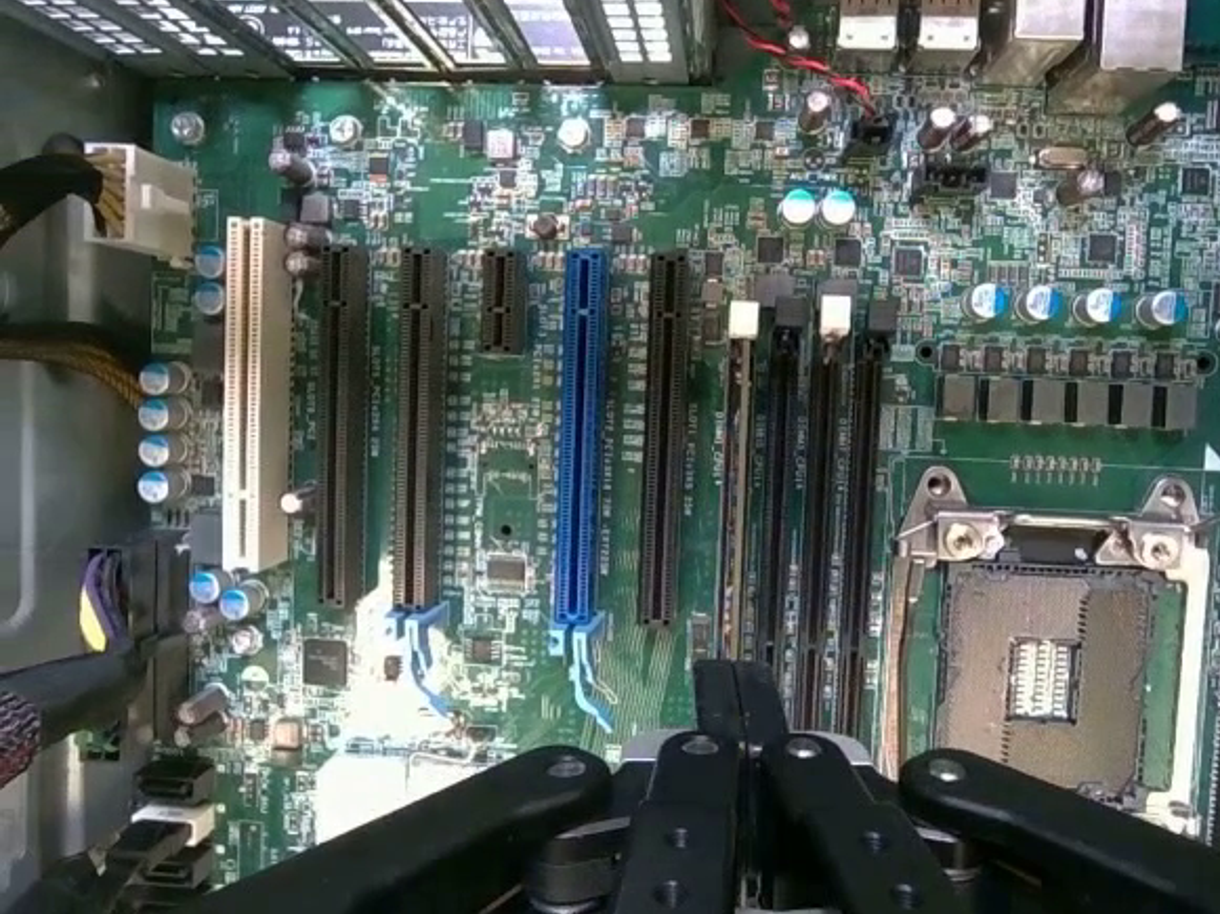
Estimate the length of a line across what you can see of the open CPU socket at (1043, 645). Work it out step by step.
Actual size ≈ 7.4 cm
Opposite edges: (899, 636), (1203, 656)
Apparent size = √((1203 − 899)² + (656 − 636)²) = 305 px
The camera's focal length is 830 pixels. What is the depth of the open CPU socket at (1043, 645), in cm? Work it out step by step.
Distance = focal length × actual size / apparent size = 830 × 7.4 / 305 = 20.1 cm
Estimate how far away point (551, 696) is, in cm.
21.2
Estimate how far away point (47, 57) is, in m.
0.187
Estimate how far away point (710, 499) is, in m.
0.207
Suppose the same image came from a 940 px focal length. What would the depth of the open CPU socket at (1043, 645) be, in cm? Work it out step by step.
Distance = focal length × actual size / apparent size = 940 × 7.4 / 305 = 22.8 cm
